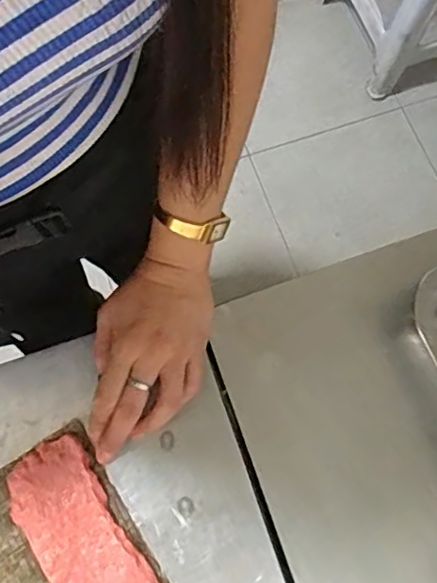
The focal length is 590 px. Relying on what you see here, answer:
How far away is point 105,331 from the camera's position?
44.1 cm

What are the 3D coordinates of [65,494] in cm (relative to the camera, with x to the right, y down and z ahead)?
(-10.6, 13.9, 42.7)

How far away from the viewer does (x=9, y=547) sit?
1.408 ft

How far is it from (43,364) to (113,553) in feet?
0.457

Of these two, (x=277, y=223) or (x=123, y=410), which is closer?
(x=123, y=410)

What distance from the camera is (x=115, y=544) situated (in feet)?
1.386

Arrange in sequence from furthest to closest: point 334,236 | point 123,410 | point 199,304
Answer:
1. point 334,236
2. point 199,304
3. point 123,410

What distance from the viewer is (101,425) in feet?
1.406

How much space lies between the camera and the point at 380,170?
4.353 feet

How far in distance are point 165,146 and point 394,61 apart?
102.8 centimetres

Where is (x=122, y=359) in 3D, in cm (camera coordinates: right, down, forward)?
(-6.8, 4.6, 42.4)

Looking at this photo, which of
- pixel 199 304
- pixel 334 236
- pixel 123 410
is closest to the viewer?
pixel 123 410

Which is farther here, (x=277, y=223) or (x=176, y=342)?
(x=277, y=223)

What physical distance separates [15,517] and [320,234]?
39.34 inches

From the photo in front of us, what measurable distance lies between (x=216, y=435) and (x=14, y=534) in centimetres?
15.5

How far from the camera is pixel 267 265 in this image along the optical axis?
1319 millimetres

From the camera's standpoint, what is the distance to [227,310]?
0.476 m

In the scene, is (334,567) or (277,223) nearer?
(334,567)

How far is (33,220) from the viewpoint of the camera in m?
0.344

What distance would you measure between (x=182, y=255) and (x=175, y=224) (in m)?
0.028

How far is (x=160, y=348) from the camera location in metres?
0.422

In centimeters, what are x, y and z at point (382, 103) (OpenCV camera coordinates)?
(40.0, -46.0, 140.4)

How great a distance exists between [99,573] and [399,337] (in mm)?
290
